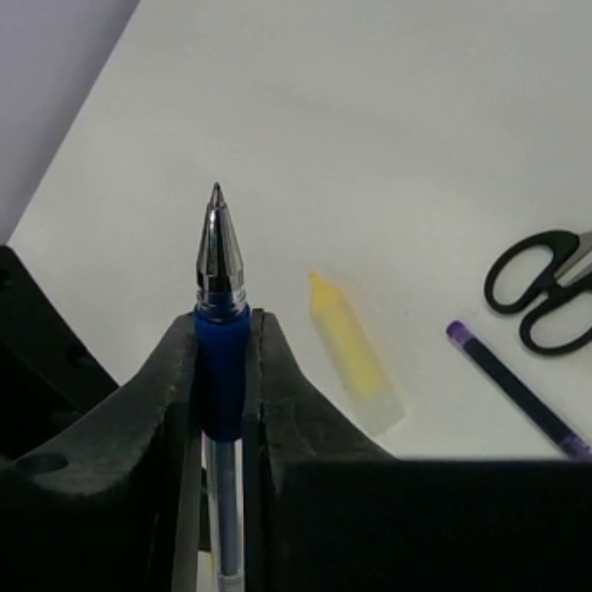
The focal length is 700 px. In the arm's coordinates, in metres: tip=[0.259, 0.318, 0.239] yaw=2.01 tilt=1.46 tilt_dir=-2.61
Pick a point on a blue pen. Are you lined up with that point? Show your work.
Blue pen: at (221, 321)
Where the gripper would land, going straight down: (561, 489)
Offset right in the image ≈ 0.012 m, after correcting for the viewing angle (in raw pixels, the point is left of the landing spot)
Offset up in the image ≈ -0.008 m, after correcting for the viewing angle (in raw pixels, the point is above the landing spot)
Image right, in the arm's axes = (cos(yaw), sin(yaw)) = (cos(2.01), sin(2.01)) = (-0.425, 0.905)
Image up, in the arm's axes = (-sin(yaw), cos(yaw)) = (-0.905, -0.425)
Move = offset right * image right + offset up * image up = 0.012 * (-0.425, 0.905) + (-0.008) * (-0.905, -0.425) = (0.002, 0.014) m
New position = tip + move = (0.259, 0.318) + (0.002, 0.014) = (0.261, 0.332) m
Length of the move = sqrt(0.002^2 + 0.014^2) = 0.014 m
Lined up (within 0.02 m)? 0.014 < 0.02, so yes
